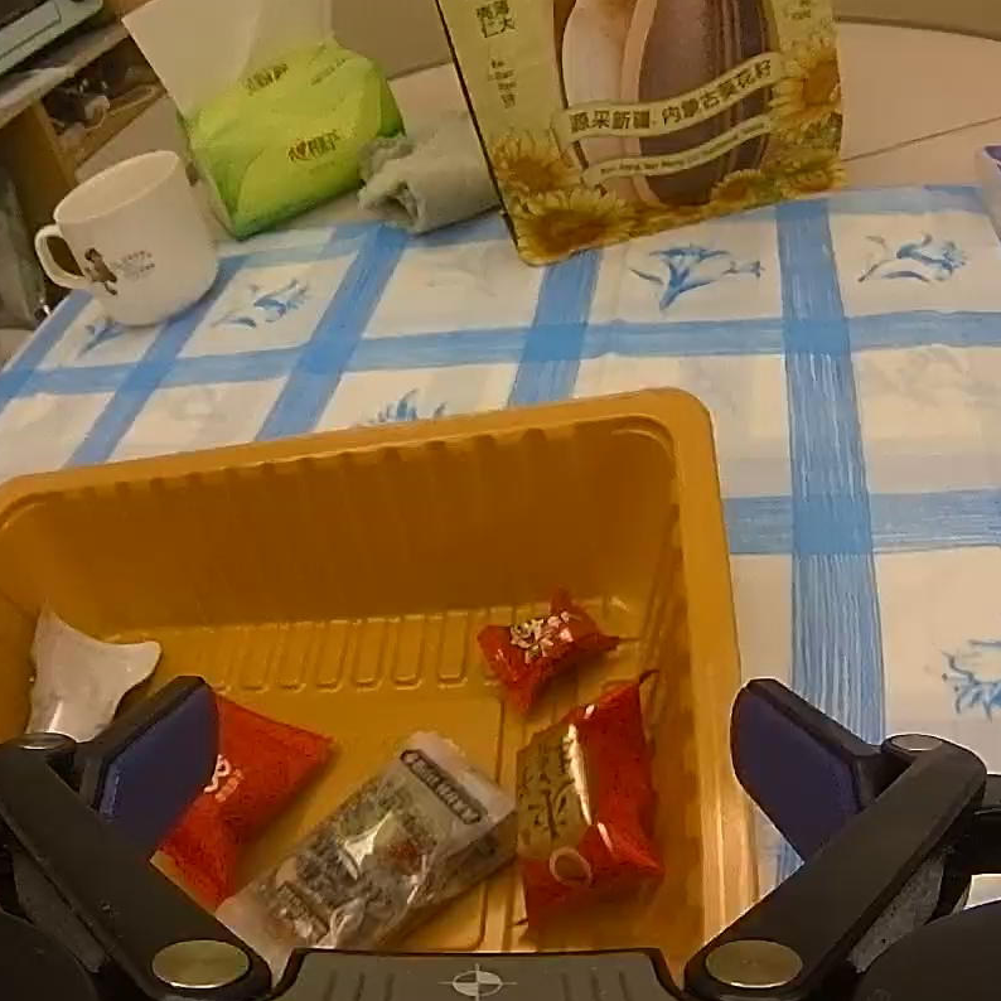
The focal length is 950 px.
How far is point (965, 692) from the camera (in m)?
0.255
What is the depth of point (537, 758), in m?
0.246
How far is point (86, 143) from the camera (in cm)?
113.3
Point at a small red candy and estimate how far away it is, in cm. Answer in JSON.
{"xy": [523, 654], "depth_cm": 28.8}
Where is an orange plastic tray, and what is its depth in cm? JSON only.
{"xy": [327, 575], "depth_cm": 33.0}
